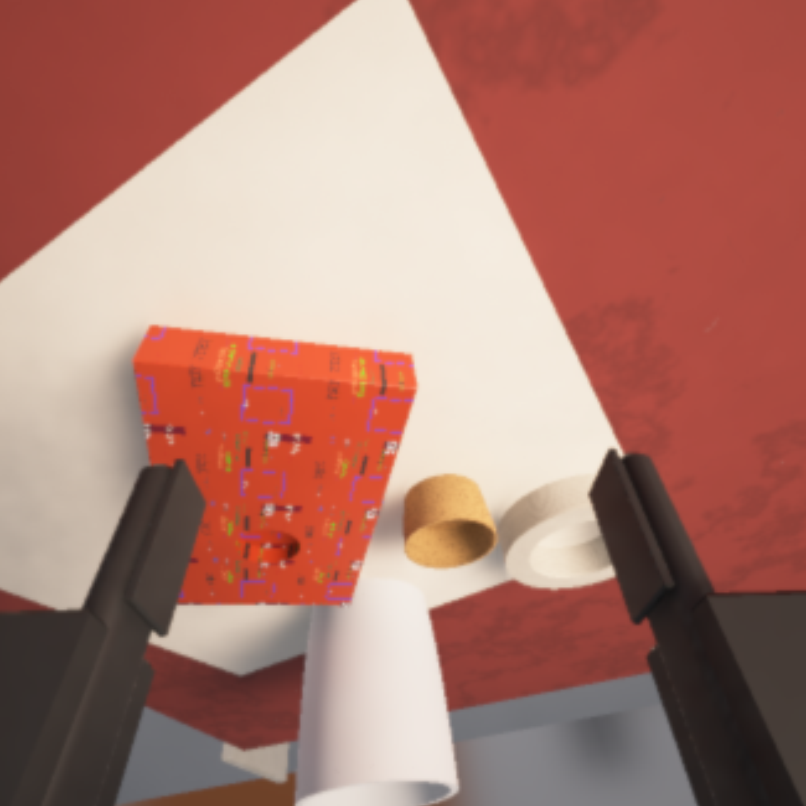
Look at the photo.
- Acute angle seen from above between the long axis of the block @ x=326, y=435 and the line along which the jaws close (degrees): 77
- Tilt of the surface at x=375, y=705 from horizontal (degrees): 89
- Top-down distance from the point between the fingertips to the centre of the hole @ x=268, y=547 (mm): 205
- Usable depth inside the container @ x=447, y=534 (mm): 27
